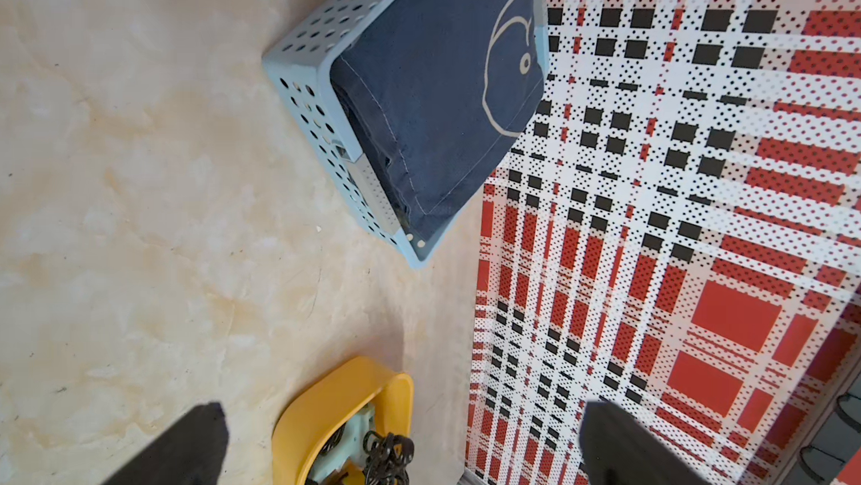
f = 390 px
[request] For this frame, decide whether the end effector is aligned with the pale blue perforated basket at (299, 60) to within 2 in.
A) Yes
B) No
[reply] B
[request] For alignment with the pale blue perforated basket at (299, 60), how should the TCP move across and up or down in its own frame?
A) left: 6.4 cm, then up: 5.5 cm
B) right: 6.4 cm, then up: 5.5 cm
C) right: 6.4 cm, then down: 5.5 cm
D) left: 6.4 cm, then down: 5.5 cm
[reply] A
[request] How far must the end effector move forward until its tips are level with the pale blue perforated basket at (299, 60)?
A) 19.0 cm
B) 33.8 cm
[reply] A
